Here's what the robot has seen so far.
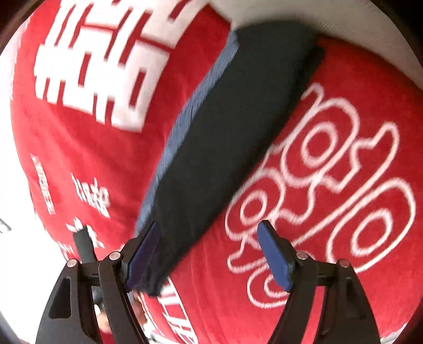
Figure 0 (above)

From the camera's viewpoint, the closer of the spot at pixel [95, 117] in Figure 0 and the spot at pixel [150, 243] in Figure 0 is the spot at pixel [150, 243] in Figure 0.
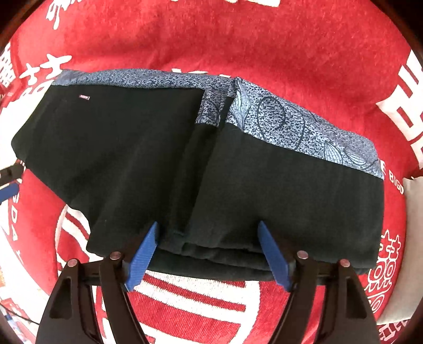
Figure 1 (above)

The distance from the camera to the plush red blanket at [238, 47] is 16.7 cm.
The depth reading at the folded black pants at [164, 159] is 12.8 cm.
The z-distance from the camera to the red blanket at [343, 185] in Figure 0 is 8.8 cm.
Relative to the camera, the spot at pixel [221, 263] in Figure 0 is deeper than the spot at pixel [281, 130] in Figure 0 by 4.6 cm.
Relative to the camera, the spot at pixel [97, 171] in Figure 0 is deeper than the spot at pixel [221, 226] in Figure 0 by 14.7 cm.
